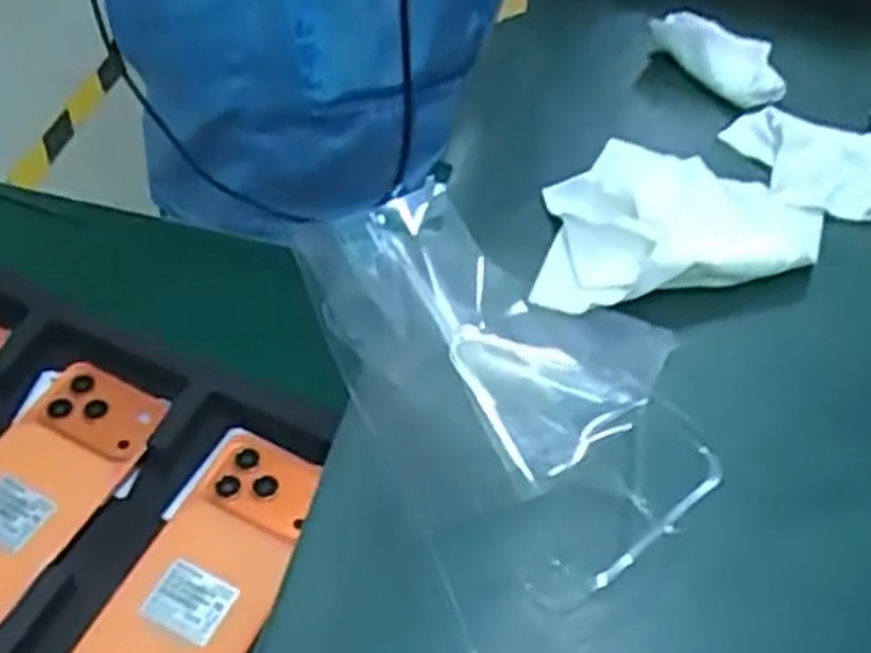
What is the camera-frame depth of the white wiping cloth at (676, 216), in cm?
39.1
